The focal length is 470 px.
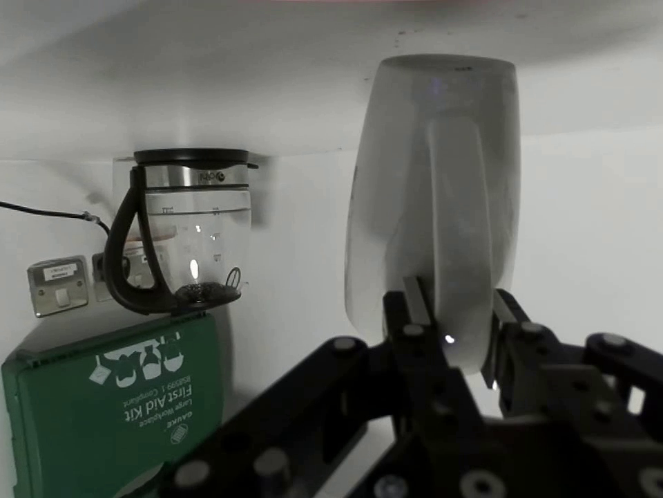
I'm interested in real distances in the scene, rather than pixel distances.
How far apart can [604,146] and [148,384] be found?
0.771 m

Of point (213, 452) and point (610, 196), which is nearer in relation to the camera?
point (213, 452)

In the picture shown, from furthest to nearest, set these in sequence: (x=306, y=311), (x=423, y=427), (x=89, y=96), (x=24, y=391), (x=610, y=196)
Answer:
(x=306, y=311)
(x=24, y=391)
(x=610, y=196)
(x=89, y=96)
(x=423, y=427)

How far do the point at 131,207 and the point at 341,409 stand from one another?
0.647 metres

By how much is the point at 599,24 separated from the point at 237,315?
896mm

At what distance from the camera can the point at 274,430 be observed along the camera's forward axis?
9.3cm

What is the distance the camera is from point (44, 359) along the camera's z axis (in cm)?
71.8

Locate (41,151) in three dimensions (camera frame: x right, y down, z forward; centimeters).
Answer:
(-37.3, -12.6, 62.8)

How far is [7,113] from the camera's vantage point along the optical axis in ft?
1.113

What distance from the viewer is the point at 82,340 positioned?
31.54 inches

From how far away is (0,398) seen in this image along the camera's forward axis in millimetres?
745

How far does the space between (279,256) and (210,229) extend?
0.209m

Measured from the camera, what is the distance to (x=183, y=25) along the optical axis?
173mm

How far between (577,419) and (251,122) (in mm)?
377

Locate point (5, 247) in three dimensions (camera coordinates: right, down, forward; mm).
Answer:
(-490, -3, 737)

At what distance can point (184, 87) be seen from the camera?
27.1 cm

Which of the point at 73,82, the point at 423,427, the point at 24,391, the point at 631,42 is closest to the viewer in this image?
the point at 423,427

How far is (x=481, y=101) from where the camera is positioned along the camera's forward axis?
0.494 feet

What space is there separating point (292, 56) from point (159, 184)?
504 millimetres

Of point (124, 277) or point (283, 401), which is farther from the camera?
point (124, 277)

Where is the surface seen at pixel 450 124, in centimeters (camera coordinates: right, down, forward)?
(3.8, -3.9, 14.8)

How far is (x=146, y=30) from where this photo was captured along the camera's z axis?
177 mm

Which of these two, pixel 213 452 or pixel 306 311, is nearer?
pixel 213 452
